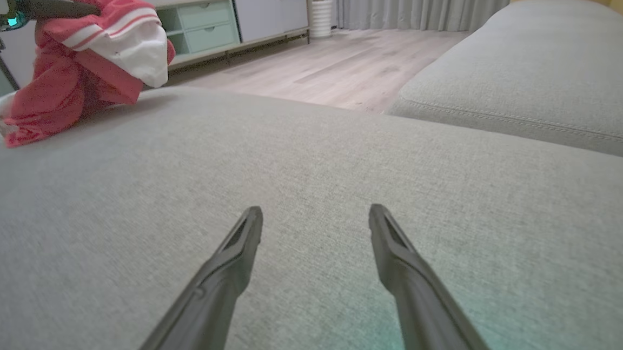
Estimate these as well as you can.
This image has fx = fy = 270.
- More than 180 millimeters between the camera and point column 78, row 160? Answer in JSON.
- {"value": true}
- Camera-to-point column 525, row 143 range? Measure in mm. Answer in JSON.
- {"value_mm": 224}
- Point column 576, row 59 is how far from the camera? Measure in mm. Answer in JSON.
- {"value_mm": 460}
- Find the depth of point column 469, row 299. Measure in mm. Answer in JSON.
- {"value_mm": 104}
- Estimate the camera's range to point column 557, row 76. Measure in mm. Answer in JSON.
- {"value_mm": 402}
- what depth is point column 602, row 201 at
Measure in mm. Answer in JSON.
- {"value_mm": 149}
- How distant is point column 78, row 160 from point column 576, row 59? Measure in mm. Answer in JSON.
- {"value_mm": 746}
- From where this photo was taken, how far away is point column 333, row 150? Measure in mm. Answer in JSON.
- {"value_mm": 218}
